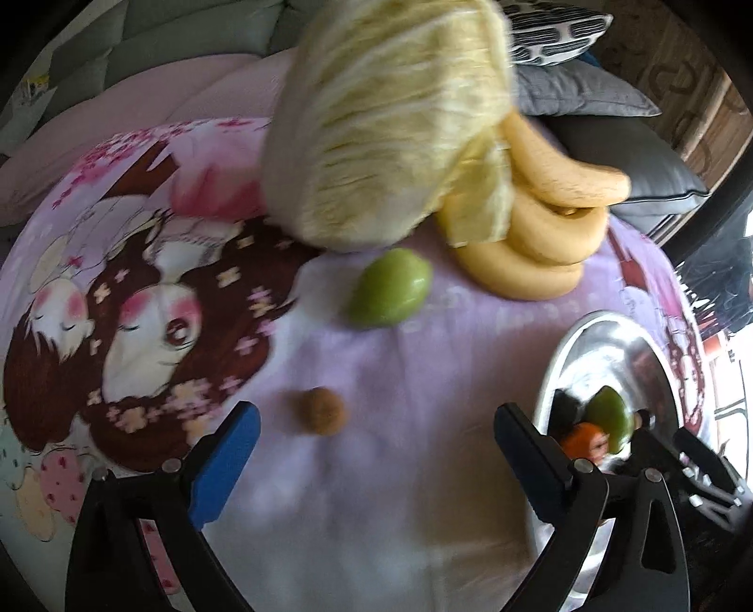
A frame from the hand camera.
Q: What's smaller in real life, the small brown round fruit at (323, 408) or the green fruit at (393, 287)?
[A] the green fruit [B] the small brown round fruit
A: [B] the small brown round fruit
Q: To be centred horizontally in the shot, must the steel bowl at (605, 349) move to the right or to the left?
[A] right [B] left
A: [B] left
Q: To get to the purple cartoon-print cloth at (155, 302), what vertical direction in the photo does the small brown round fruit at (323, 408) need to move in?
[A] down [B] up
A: [B] up
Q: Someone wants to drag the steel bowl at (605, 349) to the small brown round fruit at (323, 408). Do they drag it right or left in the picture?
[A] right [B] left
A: [B] left
